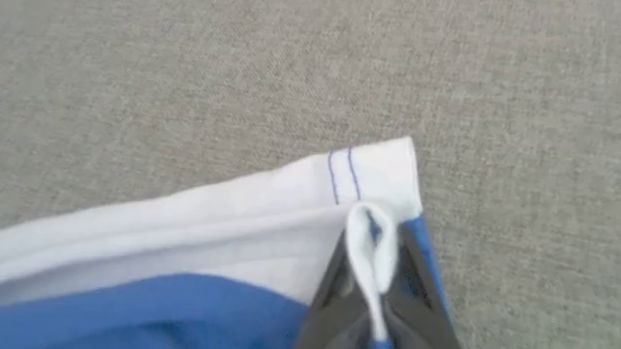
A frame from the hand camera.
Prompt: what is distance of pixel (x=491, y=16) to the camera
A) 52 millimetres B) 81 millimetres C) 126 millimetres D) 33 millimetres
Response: C

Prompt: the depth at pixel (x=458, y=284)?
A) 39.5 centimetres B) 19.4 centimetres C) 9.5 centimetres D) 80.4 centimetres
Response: C

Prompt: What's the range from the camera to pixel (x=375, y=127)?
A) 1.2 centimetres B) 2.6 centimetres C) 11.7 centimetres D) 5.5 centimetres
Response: C

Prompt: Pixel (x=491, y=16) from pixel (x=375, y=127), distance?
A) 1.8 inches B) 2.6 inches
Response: A

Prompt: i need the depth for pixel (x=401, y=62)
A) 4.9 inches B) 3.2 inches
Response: A

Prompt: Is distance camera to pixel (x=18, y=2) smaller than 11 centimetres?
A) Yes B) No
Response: B

